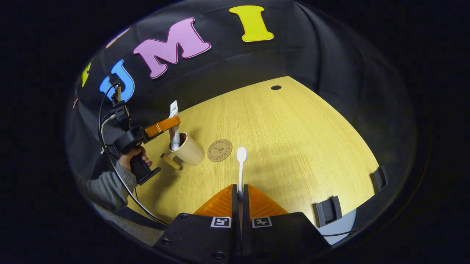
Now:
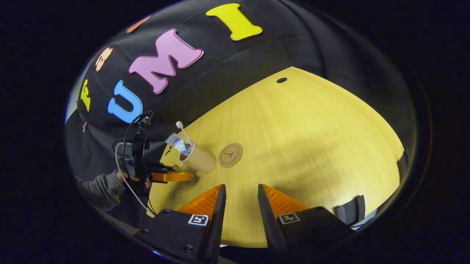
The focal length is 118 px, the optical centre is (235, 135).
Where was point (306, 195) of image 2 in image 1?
[288, 192]
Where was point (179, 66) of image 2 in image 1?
[183, 55]
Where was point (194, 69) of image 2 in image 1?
[196, 61]
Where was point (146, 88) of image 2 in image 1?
[143, 72]
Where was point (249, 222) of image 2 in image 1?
hidden
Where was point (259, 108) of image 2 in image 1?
[251, 110]
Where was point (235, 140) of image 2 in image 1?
[225, 136]
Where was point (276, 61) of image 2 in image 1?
[275, 68]
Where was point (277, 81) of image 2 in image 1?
[271, 88]
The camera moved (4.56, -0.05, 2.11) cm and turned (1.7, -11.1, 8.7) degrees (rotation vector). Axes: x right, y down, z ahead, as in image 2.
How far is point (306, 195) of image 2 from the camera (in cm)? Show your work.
In image 1: (288, 192)
Lens distortion: too large to triangulate
Estimated depth: about 15.8 cm
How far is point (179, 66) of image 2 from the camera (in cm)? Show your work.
In image 1: (183, 55)
Lens distortion: too large to triangulate
Estimated depth: about 44.4 cm
